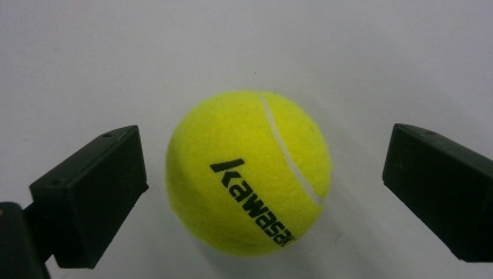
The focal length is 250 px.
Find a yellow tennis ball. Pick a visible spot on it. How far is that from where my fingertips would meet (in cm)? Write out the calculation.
Where the fingertips would meet: at (266, 154), depth ≈ 11.2 cm
Yellow tennis ball: at (249, 172), depth ≈ 7.6 cm
Ahead = object depth - fingertip depth = 7.6 - 11.2 = -3.6 cm
Right of the fingertips ≈ -0.8 cm
Down from the fingertips ≈ 0.3 cm
Straight-line distance = √(ahead² + right² + down²) = √((-3.6)² + (-0.8)² + 0.3²) = 3.7 cm
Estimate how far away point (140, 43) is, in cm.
16.5
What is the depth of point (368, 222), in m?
0.130
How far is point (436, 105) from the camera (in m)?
0.142
